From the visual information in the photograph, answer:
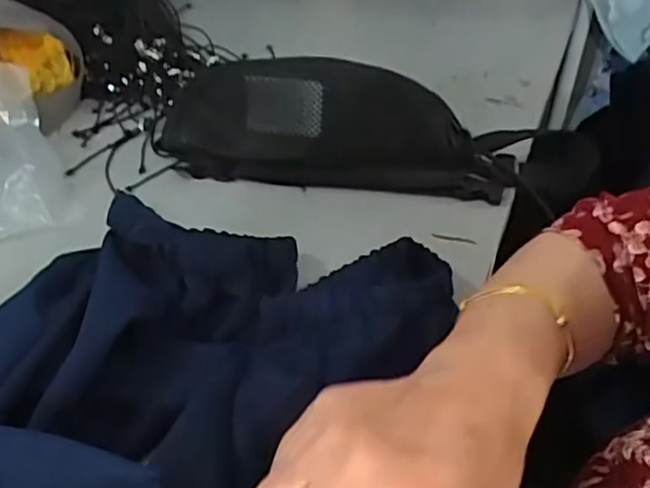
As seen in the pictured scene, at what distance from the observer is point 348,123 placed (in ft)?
1.888

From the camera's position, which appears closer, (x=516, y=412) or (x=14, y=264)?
(x=516, y=412)

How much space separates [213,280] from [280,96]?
217 millimetres

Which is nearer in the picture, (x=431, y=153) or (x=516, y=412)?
(x=516, y=412)

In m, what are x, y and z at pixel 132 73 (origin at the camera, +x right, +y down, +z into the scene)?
(-0.215, -0.191, 0.718)

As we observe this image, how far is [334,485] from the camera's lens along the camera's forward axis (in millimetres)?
217

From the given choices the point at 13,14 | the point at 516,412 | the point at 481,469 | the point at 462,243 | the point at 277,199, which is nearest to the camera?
the point at 481,469

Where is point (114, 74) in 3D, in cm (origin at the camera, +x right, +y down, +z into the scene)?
(-23.9, -19.3, 72.9)

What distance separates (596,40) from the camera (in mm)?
1046

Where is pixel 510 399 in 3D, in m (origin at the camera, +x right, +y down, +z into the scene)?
(0.074, 0.062, 0.257)

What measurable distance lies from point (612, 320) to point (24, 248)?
1.455ft

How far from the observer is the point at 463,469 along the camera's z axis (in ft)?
0.727

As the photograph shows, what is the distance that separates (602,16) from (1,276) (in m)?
0.894

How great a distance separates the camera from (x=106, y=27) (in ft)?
2.604

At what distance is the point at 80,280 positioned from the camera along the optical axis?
1.351 feet

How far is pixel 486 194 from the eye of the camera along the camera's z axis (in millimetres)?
551

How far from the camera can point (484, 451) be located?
9.04 inches

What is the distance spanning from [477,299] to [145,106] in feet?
1.642

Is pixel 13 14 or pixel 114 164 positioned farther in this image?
pixel 13 14

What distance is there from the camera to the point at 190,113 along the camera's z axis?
1.991ft

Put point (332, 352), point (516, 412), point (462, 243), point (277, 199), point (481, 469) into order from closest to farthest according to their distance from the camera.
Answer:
1. point (481, 469)
2. point (516, 412)
3. point (332, 352)
4. point (462, 243)
5. point (277, 199)

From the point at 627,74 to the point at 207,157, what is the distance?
809mm
